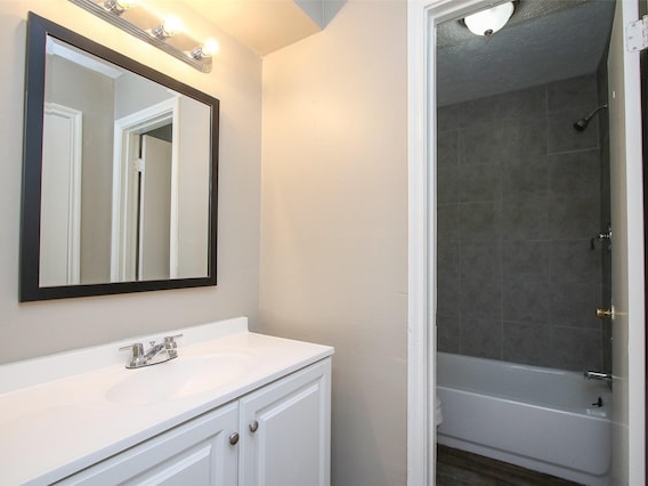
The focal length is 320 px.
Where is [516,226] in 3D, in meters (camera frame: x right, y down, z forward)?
(1.48, -0.13, 2.44)

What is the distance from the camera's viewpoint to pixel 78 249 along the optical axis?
3.33 feet

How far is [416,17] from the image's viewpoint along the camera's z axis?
3.92ft

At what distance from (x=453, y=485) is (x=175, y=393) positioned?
158 centimetres

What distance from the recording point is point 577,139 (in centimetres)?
221

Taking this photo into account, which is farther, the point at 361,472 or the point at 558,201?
the point at 558,201

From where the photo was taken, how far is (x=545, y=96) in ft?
7.62

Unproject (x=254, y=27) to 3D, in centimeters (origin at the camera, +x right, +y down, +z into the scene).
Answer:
(-31, -96, 144)

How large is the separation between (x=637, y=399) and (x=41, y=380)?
165cm

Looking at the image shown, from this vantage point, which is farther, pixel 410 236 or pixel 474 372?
pixel 474 372

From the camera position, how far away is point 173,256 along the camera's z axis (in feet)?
4.18

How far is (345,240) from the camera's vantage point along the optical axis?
136 cm

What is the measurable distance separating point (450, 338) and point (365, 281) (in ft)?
5.84

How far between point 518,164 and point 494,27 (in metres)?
1.21

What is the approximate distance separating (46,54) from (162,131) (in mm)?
375

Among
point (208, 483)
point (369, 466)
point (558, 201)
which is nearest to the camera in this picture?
point (208, 483)

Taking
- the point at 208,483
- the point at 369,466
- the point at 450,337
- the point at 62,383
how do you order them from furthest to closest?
1. the point at 450,337
2. the point at 369,466
3. the point at 62,383
4. the point at 208,483

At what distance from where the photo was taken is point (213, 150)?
1403 millimetres

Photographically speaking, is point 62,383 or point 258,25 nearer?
point 62,383

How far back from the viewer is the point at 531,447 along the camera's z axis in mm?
1814

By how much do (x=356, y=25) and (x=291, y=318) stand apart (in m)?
1.33

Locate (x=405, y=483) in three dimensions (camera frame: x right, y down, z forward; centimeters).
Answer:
(31, 90, 119)

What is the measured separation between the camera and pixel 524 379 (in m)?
2.36
